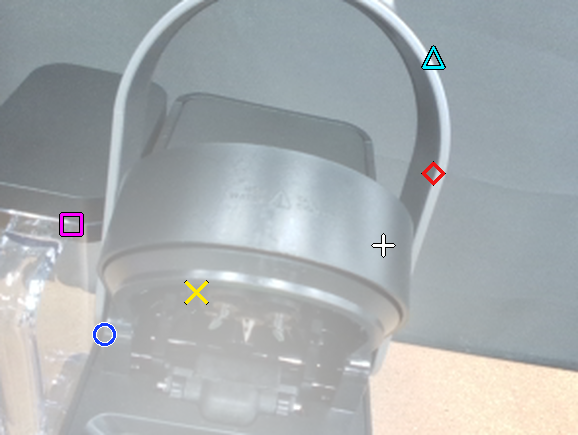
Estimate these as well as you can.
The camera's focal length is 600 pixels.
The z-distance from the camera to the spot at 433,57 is 0.51 m.
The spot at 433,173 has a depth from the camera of 0.22 m.
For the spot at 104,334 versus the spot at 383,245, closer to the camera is the spot at 383,245.
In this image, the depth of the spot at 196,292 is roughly 0.22 m.
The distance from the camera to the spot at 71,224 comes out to 0.28 m.
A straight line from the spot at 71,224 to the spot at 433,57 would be 0.35 m long.
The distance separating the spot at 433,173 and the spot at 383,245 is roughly 0.05 m.
